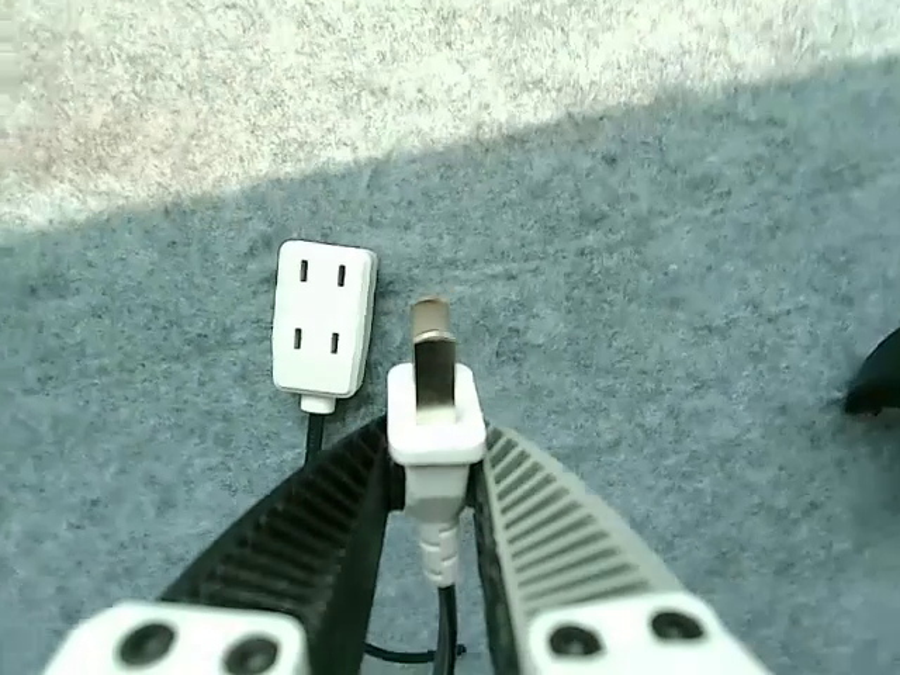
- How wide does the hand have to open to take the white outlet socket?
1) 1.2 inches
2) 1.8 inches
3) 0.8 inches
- 1
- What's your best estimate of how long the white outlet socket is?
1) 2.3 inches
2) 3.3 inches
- 1
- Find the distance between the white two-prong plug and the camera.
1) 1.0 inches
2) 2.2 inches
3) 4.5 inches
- 3
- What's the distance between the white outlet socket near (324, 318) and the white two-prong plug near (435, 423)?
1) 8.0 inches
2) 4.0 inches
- 2
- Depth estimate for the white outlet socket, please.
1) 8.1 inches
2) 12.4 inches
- 1
